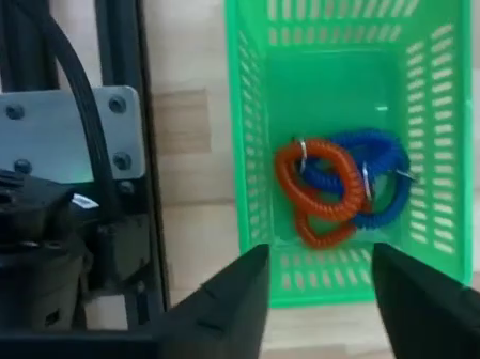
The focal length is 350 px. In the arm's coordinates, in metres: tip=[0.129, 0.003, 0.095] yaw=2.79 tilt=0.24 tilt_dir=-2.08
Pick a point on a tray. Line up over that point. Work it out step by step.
Tray: pixel (251, 214)
Spot straight below the gripper: (303, 211)
Error right in the image ≈ -0.028 m
Error up in the image ≈ 0.003 m
Image right, in the arm's axes = (cos(yaw), sin(yaw)) = (cos(2.79), sin(2.79)) = (-0.939, 0.344)
Image up, in the arm's axes = (-sin(yaw), cos(yaw)) = (-0.344, -0.939)
Move = error right × image right + error up × image up = -0.028 × (-0.939, 0.344) + 0.003 × (-0.344, -0.939) = (0.025, -0.012) m
New position = tip + move = (0.129, 0.003) + (0.025, -0.012) = (0.154, -0.009) m
Distance to move = √(0.025² + (-0.012)²) = 0.028 m
Lined up before moving (within 0.02 m)? 0.028 ≥ 0.02, so no
